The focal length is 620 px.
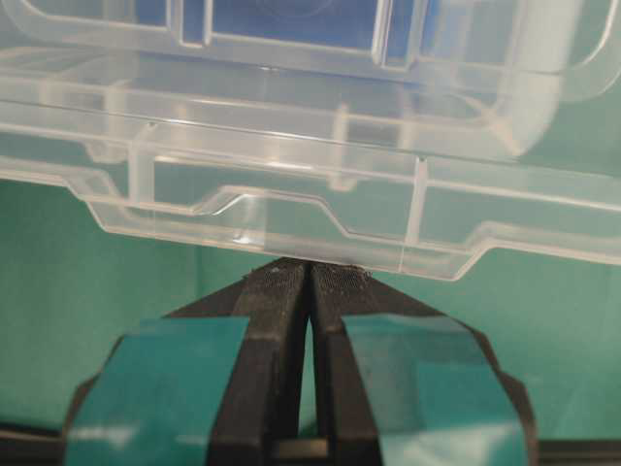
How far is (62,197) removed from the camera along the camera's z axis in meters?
0.37

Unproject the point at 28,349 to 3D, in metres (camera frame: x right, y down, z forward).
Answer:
(-0.178, 0.079, 0.404)

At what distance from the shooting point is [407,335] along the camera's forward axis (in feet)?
0.28

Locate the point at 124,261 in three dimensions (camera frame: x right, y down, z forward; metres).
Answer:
(-0.108, 0.020, 0.380)

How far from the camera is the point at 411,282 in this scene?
365 millimetres

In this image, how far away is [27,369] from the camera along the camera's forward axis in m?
0.41

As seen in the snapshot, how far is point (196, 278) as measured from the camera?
379 millimetres

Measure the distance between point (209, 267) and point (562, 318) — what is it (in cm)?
21.5

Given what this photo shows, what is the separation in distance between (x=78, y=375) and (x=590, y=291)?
0.33 meters

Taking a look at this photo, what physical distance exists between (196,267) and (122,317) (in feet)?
0.20

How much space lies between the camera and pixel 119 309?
39.0 cm

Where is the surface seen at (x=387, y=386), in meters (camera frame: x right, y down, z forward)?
(0.010, 0.019, 0.074)

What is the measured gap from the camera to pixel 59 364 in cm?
40.6

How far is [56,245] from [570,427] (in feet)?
1.12

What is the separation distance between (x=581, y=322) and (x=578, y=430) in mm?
76

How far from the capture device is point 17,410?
418mm

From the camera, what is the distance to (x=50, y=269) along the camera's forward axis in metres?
0.39

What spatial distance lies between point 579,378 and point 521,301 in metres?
0.06
